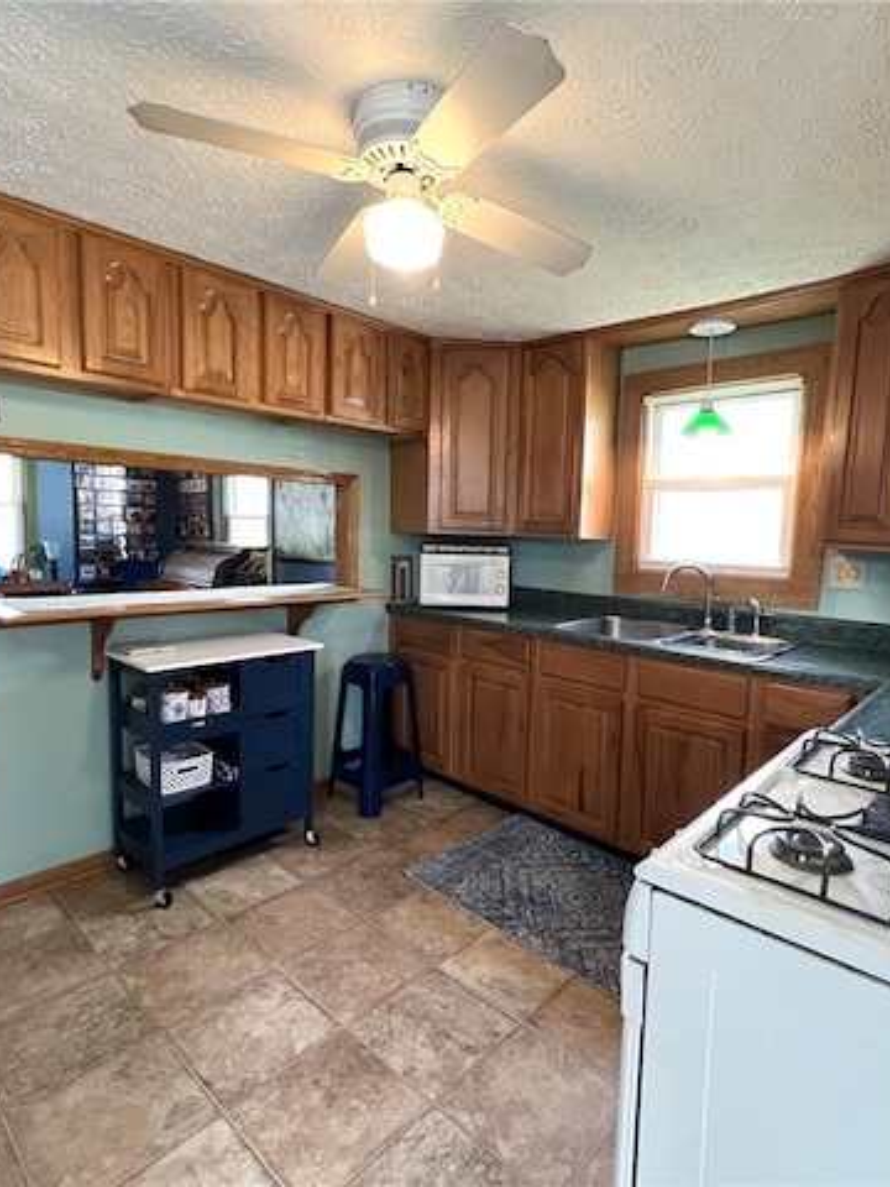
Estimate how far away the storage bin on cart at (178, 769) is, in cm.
237.9
